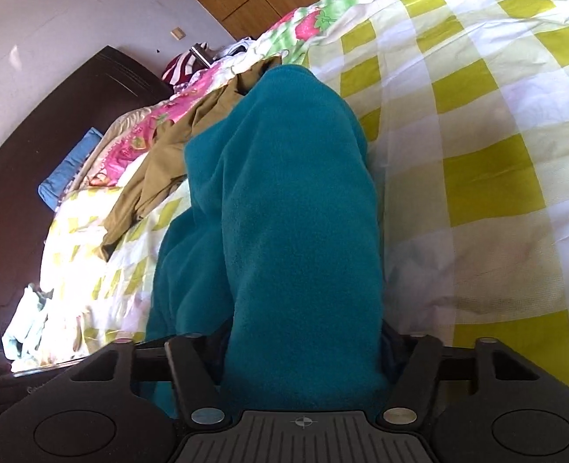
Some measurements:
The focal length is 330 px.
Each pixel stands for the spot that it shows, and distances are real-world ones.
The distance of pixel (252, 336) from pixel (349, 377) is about 0.030 m.
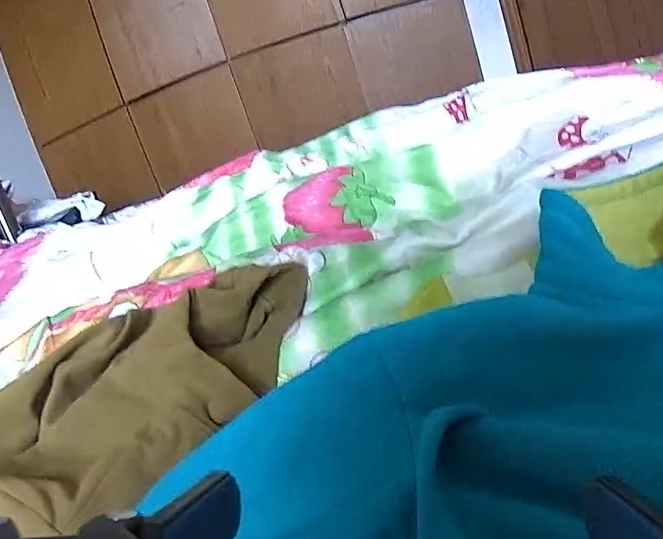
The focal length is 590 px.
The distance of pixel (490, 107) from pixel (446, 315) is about 0.690 m.
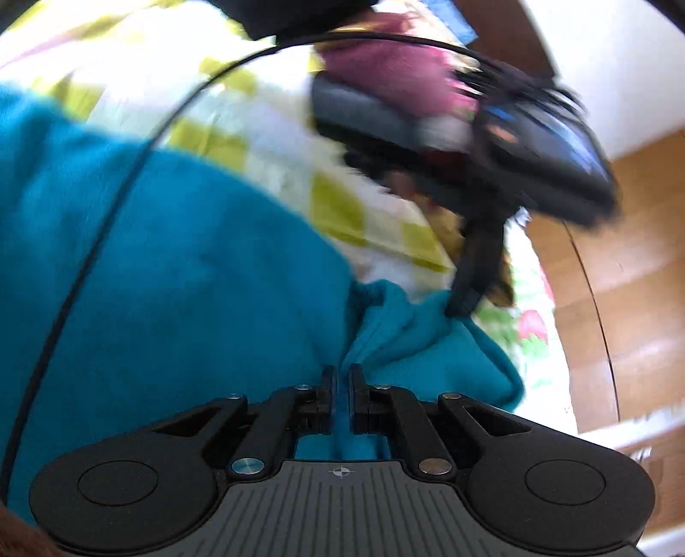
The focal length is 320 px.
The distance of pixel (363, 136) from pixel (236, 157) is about 0.085 m.
